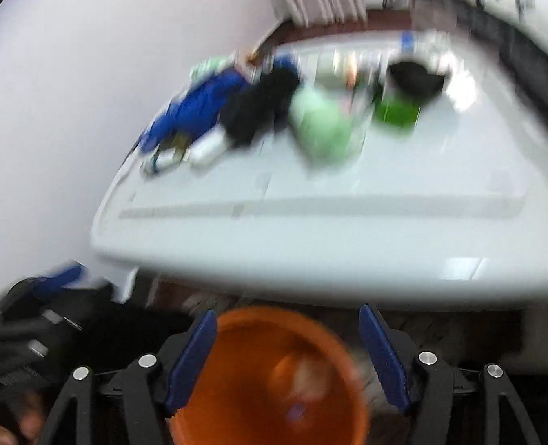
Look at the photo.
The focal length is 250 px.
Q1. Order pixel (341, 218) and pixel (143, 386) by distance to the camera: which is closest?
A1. Pixel (143, 386) is closest.

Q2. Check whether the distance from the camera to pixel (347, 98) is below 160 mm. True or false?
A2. False.

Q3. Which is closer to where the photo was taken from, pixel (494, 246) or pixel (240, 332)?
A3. Pixel (494, 246), by the look of it.

